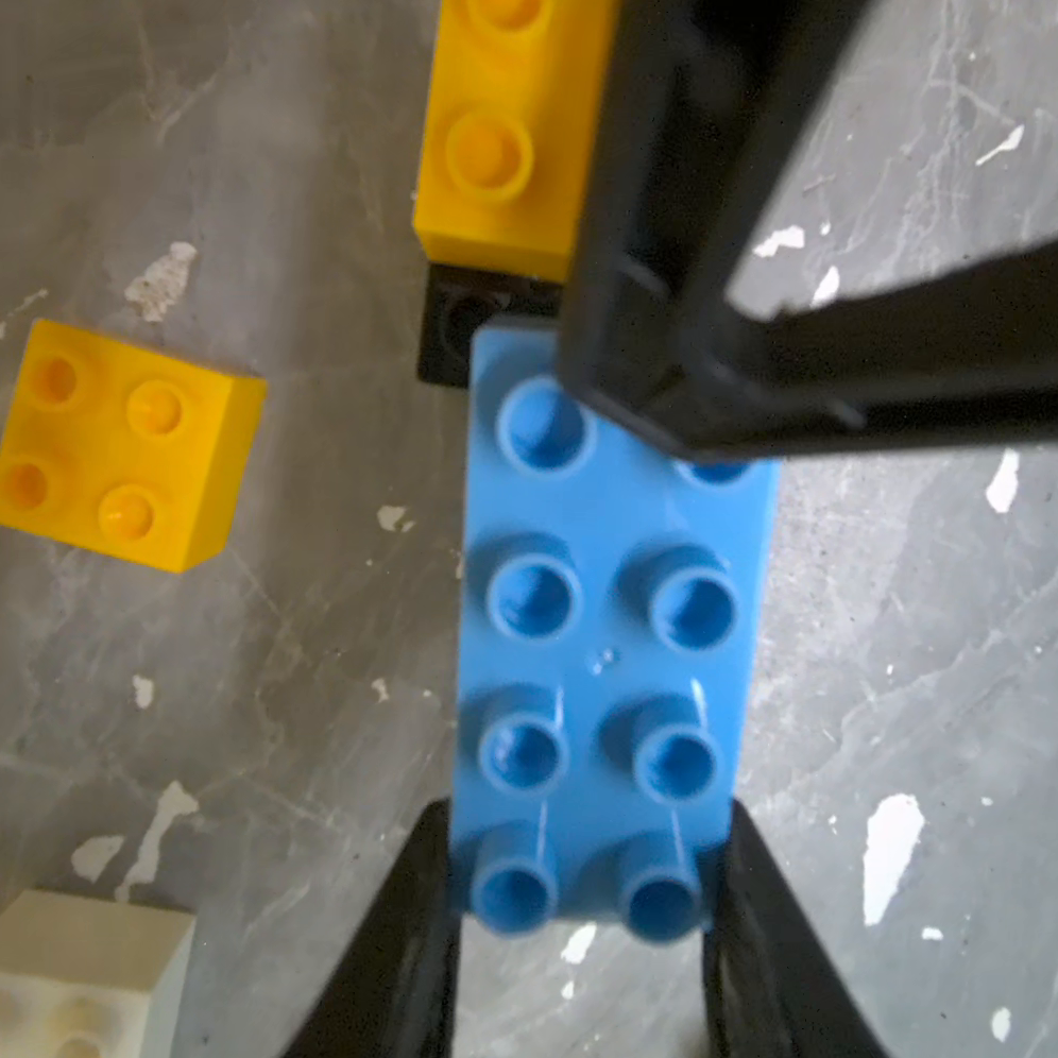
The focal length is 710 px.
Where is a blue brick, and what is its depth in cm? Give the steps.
Location: (615, 543)
Edges: (460, 625), (754, 639)
Size in pixels = √((754 − 460)² + (639 − 625)²) = 294 px
Actual size ≈ 3.1 cm
Distance from the camera = focal length × actual size / size in pixels = 710 × 3.1 / 294 = 7.5 cm
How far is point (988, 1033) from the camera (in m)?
0.155
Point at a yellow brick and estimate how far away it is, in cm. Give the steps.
Location: (128, 432)
Edges: (96, 551), (150, 352)
Size in pixels = √((150 − 96)² + (551 − 352)²) = 206 px
Actual size ≈ 3.1 cm
Distance from the camera = focal length × actual size / size in pixels = 710 × 3.1 / 206 = 10.7 cm
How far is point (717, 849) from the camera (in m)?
0.081
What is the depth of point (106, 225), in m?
0.130
